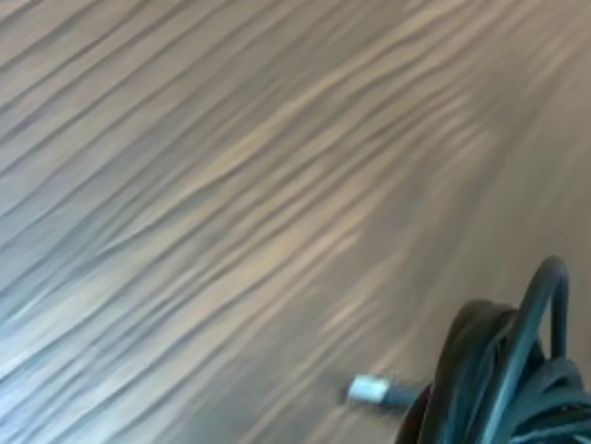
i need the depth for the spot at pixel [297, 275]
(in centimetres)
Approximately 26.0 cm.
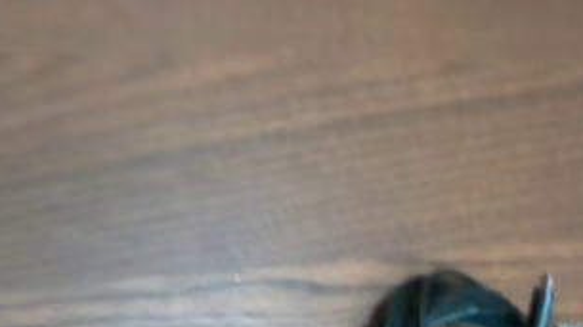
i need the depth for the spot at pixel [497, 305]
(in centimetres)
Approximately 29.1 cm.
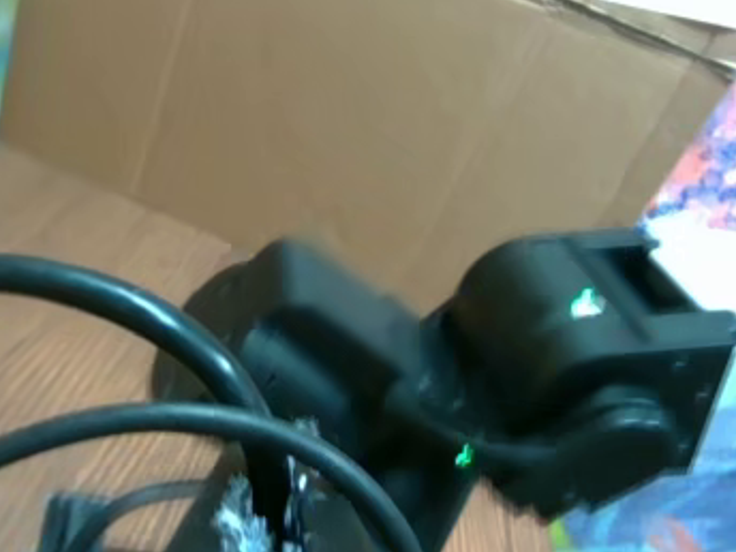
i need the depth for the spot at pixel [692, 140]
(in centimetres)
Approximately 83.7 cm.
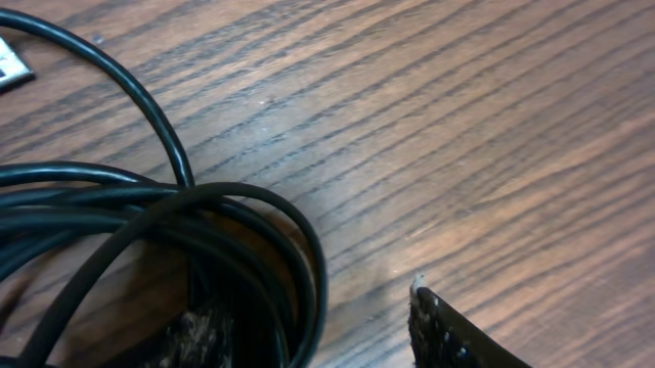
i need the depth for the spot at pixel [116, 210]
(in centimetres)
Approximately 9.3 cm.
